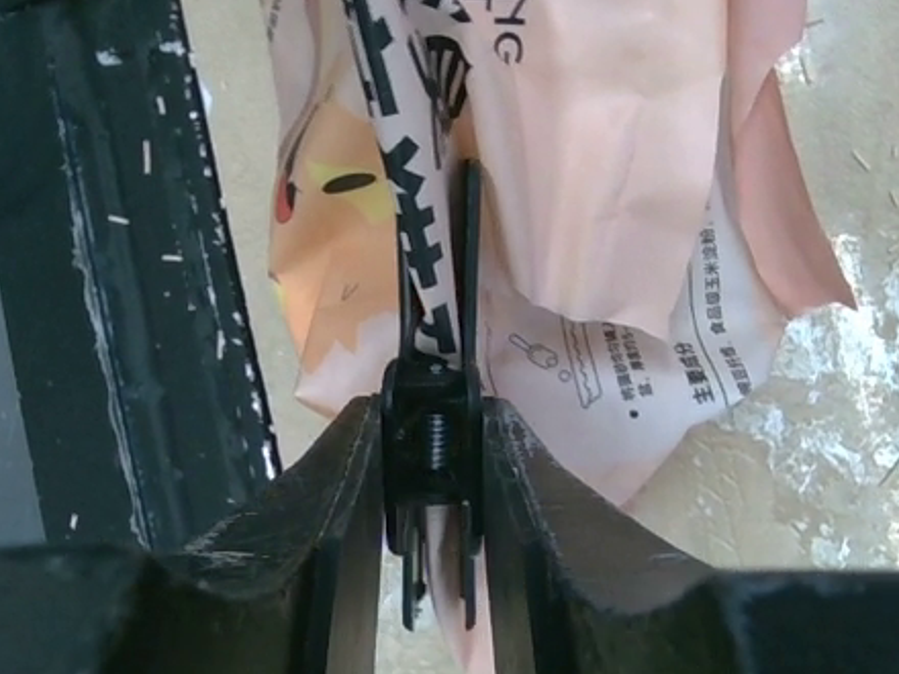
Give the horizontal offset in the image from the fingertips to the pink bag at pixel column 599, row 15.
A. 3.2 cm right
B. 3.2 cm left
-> A
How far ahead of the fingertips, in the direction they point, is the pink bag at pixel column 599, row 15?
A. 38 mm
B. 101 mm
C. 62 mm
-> C
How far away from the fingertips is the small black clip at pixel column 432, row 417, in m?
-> 0.011 m
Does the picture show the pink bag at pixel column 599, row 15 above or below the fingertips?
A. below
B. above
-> B
